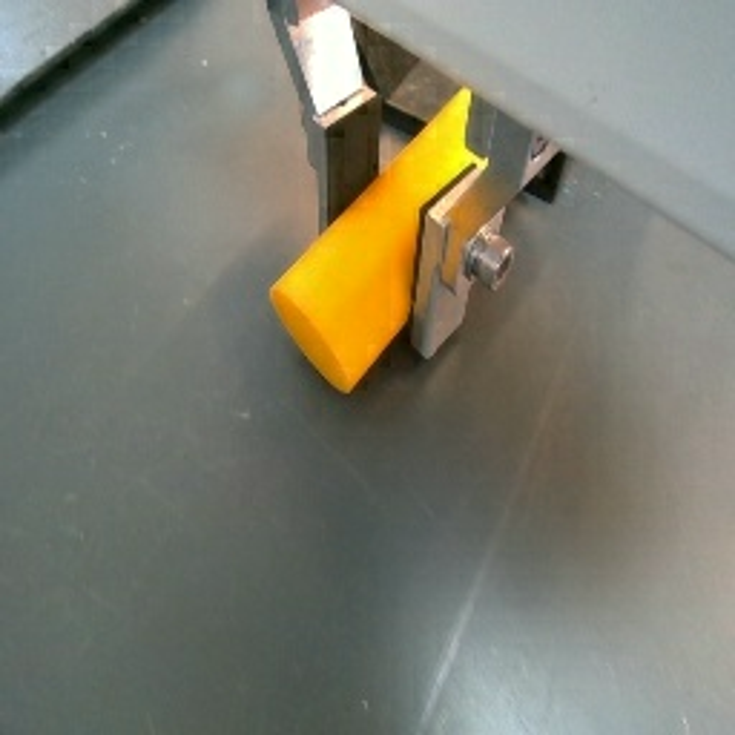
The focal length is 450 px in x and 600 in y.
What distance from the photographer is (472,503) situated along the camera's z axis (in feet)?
0.409

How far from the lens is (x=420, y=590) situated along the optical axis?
0.115 meters

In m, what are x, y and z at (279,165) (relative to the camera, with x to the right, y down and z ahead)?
(-0.033, -0.065, 0.189)

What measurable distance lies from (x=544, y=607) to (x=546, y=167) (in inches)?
4.79

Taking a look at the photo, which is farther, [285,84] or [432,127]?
[285,84]

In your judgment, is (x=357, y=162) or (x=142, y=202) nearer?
(x=357, y=162)

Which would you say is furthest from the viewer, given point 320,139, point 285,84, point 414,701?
point 285,84

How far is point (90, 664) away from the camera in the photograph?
11.0cm

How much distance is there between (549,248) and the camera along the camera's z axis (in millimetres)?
164

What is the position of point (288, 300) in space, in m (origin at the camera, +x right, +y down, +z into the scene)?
(-0.019, -0.014, 0.122)

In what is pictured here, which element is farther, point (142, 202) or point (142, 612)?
point (142, 202)

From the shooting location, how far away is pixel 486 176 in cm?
10.6

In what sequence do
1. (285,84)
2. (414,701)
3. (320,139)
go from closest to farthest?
(414,701) < (320,139) < (285,84)

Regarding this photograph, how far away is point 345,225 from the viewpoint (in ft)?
0.414

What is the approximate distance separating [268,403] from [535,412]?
8.2 centimetres

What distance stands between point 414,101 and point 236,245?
90 millimetres

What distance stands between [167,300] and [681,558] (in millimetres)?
168

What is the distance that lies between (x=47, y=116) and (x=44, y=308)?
9.6cm

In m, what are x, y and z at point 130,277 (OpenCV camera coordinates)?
(-0.085, -0.026, 0.166)

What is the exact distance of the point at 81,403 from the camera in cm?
14.3

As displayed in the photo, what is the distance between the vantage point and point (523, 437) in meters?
0.133

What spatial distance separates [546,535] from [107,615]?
0.382 ft

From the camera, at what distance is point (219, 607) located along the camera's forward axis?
115 mm
